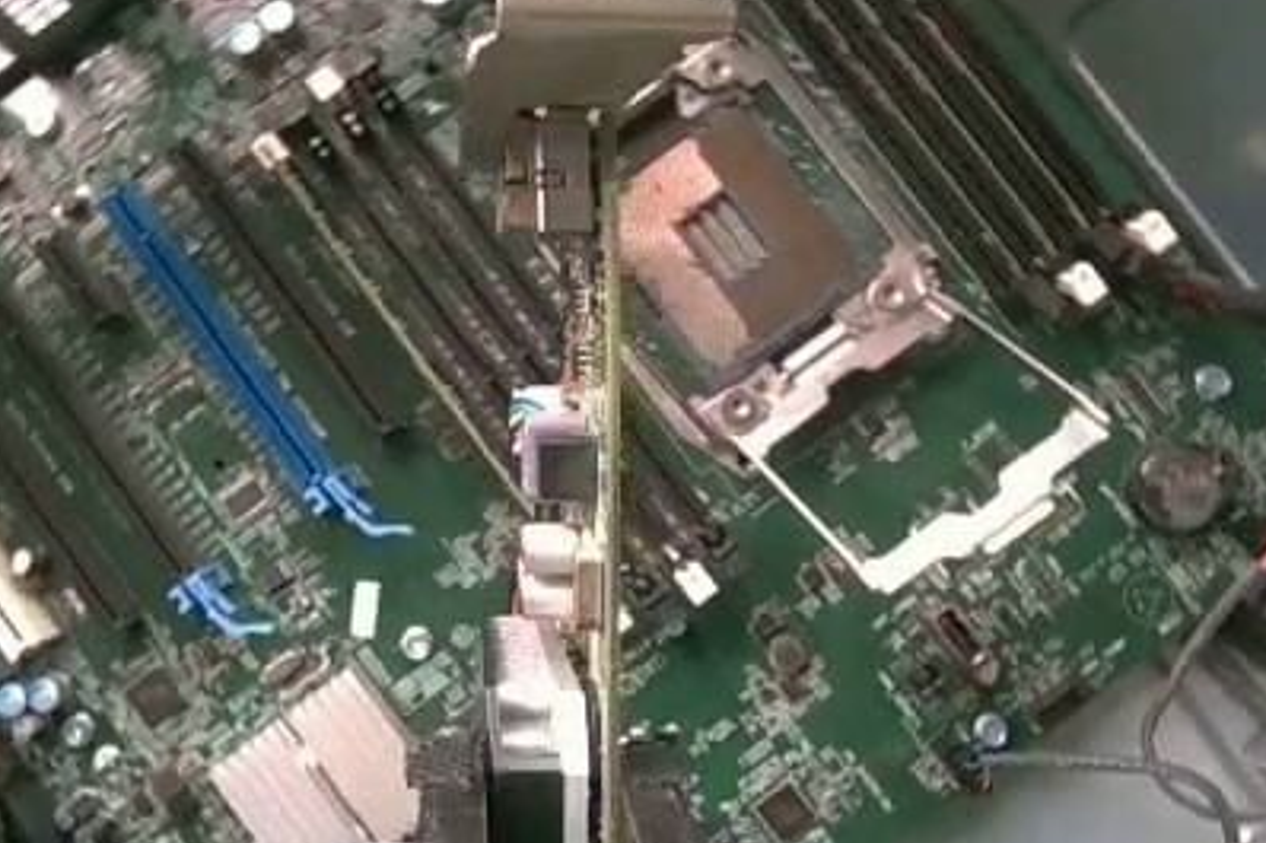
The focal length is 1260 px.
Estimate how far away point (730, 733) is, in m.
0.306
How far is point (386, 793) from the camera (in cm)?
30.2
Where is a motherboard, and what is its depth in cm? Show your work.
Pixel: (176, 402)
Edge pixels: (40, 781), (1005, 16)
Apparent span = √((1005 - 40)² + (781 - 16)²) = 1231 px
True span ≈ 30.8 cm
Distance from the camera = focal length × true span / apparent span = 1260 × 30.8 / 1231 = 31.5 cm
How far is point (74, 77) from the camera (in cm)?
32.4
